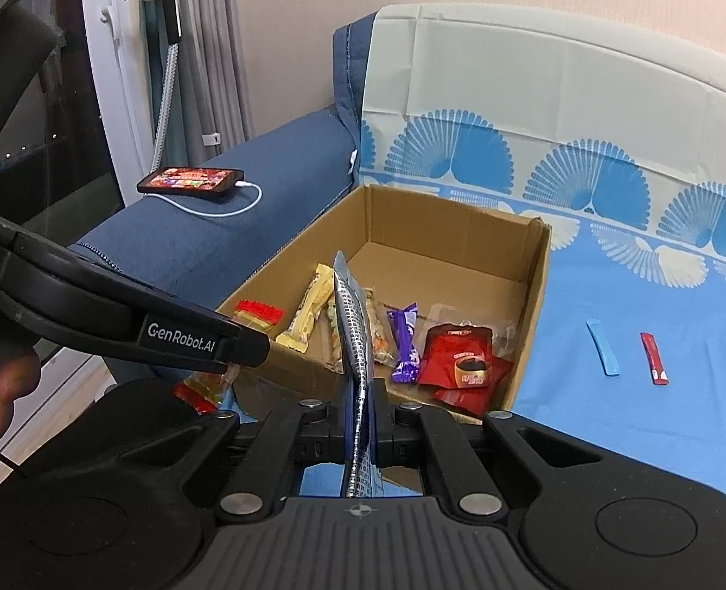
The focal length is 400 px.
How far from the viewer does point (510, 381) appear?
1.016 ft

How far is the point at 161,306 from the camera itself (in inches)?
4.36

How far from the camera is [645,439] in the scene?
1.177 feet

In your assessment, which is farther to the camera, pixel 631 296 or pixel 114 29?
pixel 114 29

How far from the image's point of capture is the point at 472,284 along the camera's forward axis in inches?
21.90

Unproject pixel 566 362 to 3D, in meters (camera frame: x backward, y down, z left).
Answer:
(-0.465, 0.086, -0.257)

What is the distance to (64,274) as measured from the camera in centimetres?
8.3

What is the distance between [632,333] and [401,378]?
359 mm

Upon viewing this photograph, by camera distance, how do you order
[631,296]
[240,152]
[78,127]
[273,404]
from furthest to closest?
[78,127] > [240,152] > [631,296] > [273,404]

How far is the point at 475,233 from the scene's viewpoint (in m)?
0.550

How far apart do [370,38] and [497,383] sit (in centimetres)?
71.8

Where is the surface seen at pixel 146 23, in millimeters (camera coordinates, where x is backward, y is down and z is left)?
(-767, -701, 561)

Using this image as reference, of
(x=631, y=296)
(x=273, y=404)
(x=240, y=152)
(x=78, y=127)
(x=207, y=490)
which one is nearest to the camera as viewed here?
(x=207, y=490)

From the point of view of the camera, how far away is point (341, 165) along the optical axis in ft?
2.533

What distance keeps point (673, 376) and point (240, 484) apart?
569 mm

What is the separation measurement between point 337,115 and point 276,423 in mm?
869

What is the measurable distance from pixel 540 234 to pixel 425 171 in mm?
371

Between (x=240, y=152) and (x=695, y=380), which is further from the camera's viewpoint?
(x=240, y=152)

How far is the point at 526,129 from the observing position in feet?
2.283

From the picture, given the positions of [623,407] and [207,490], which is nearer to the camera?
[207,490]

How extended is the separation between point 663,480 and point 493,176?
787 mm

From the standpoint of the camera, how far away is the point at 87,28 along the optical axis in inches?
30.07

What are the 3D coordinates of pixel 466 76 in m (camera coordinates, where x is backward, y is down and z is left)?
(-0.695, -0.426, -0.203)
